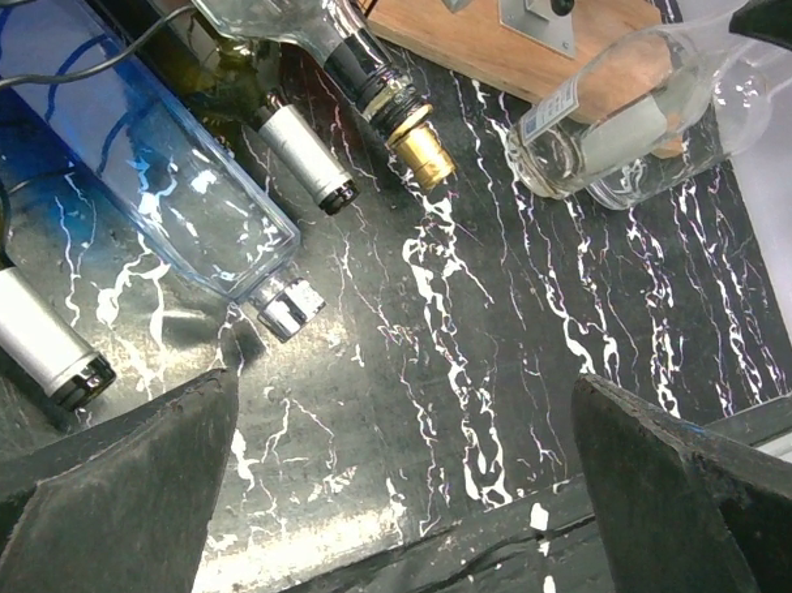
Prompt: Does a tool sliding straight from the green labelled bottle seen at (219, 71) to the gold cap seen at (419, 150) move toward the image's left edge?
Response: No

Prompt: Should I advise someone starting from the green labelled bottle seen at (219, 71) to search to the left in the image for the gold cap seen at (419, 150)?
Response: No

